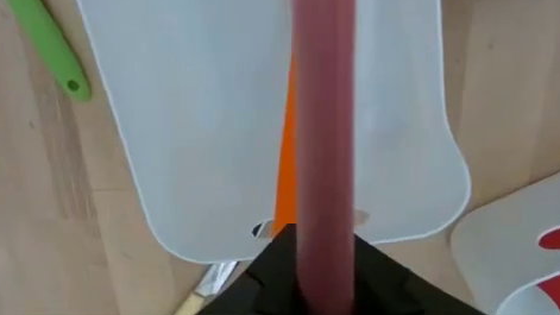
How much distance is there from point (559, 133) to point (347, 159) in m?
0.224

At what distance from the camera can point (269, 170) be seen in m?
0.236

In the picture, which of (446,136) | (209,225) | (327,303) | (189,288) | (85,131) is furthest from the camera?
(189,288)

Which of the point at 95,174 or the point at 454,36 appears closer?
the point at 454,36

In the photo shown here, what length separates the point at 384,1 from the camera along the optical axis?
20.1 cm

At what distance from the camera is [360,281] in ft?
0.233

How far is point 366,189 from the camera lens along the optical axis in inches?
7.63

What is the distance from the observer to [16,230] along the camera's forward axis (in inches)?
10.24

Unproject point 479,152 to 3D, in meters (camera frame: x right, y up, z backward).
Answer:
(0.120, 0.003, -0.232)

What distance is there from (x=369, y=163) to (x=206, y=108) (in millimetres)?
98

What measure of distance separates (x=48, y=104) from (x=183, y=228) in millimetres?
127

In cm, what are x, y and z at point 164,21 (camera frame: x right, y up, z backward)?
(-6.3, 7.3, -20.9)

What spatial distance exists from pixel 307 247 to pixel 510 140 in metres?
0.212

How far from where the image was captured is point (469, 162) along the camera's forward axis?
0.767ft

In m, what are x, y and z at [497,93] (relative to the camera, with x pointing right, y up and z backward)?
(0.123, 0.036, -0.220)

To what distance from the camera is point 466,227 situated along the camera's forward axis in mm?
230

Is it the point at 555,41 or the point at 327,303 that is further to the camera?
the point at 555,41

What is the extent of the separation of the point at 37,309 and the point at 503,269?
31.7cm

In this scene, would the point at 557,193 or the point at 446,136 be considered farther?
the point at 557,193

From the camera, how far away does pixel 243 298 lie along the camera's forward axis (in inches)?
2.45

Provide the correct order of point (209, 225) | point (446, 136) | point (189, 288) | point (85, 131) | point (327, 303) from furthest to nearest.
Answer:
point (189, 288), point (85, 131), point (209, 225), point (446, 136), point (327, 303)

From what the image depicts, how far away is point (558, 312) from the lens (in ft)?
0.755

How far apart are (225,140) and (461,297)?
0.646 feet
